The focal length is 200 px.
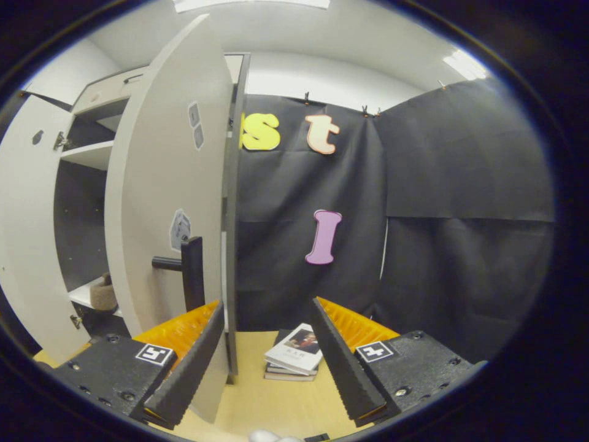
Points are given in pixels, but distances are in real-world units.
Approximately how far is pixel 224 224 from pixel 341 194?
730 mm

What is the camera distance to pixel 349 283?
0.96 meters

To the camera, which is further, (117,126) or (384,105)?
(384,105)

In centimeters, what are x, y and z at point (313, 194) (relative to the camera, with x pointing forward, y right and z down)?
(93.7, 9.3, -14.5)

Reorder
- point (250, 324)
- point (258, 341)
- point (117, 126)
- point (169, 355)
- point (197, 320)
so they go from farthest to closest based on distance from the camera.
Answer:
1. point (250, 324)
2. point (258, 341)
3. point (117, 126)
4. point (197, 320)
5. point (169, 355)

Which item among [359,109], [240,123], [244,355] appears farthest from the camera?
[359,109]

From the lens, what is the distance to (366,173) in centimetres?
97.4

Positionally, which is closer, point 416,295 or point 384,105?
point 416,295

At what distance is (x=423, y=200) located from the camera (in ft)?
2.46

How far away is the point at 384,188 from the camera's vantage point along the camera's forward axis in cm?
97.4

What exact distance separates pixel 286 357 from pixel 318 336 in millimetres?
580

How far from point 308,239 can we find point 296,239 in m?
0.06

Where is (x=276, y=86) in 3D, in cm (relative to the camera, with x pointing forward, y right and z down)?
(96.7, -6.3, -97.7)

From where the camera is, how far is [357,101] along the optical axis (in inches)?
42.41

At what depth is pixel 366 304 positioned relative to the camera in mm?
983

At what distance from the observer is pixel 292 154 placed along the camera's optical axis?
36.61 inches

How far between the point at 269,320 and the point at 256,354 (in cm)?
27.9

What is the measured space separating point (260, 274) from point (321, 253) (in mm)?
310

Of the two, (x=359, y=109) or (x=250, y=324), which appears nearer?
(x=250, y=324)

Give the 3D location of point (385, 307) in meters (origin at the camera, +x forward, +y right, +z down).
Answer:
(0.911, 0.536, 0.534)

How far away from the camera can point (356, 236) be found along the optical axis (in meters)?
0.96

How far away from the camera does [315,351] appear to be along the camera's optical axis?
0.54 metres

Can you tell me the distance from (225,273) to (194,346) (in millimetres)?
287
